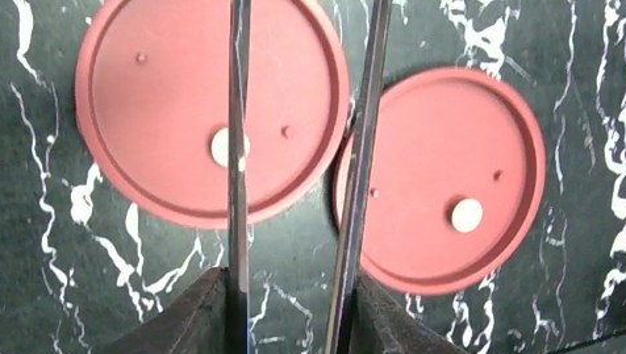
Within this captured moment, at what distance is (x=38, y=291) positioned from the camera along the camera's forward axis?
0.310 metres

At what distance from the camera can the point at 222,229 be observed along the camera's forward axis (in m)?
0.334

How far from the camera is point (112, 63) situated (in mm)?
293

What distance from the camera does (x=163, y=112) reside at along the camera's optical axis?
30.6 cm

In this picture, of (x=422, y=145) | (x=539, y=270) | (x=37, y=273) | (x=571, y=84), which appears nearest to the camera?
(x=37, y=273)

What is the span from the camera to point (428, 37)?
347 millimetres

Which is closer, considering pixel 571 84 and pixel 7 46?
pixel 7 46

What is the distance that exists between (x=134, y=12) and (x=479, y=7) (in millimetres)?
201

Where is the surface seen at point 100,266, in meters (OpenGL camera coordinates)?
(-0.121, -0.051, -0.317)

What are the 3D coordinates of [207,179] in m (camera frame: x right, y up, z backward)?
(-0.060, -0.002, -0.320)

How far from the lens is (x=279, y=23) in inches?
12.38

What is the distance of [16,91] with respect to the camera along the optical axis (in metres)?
0.285

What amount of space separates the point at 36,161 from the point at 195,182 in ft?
0.274

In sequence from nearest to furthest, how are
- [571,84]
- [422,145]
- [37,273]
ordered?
[37,273]
[422,145]
[571,84]

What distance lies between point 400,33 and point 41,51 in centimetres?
19.7

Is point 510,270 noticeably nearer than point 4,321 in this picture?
No

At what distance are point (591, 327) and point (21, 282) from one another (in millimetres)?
410

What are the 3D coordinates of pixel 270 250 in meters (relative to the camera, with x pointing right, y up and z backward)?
(-0.026, -0.046, -0.347)

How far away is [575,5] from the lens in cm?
37.3

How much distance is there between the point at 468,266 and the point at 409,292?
4.9cm

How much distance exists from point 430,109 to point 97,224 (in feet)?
0.680

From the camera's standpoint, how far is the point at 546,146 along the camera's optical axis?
0.391 meters

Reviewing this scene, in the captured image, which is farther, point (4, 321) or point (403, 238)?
point (403, 238)
